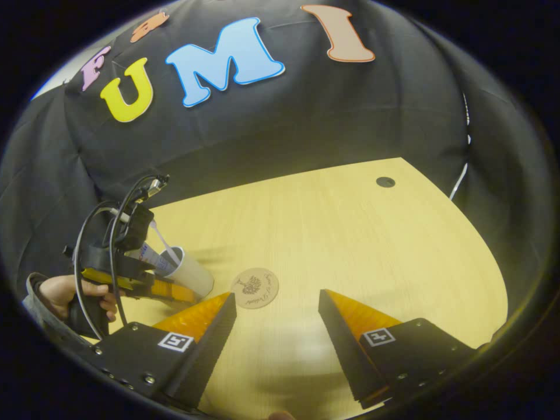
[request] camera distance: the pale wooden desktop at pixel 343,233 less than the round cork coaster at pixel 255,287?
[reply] no
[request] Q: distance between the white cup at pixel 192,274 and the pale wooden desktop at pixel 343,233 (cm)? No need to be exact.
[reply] 30 cm
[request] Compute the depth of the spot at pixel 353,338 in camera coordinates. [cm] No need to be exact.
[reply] 8 cm
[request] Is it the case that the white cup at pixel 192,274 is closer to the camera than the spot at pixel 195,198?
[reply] yes
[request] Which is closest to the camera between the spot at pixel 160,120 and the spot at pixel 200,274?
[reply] the spot at pixel 200,274
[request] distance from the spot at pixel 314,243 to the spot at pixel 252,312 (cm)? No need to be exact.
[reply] 19 cm
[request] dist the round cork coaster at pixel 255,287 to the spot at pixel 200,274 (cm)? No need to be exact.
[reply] 10 cm
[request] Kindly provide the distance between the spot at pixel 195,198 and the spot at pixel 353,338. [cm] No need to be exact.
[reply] 73 cm
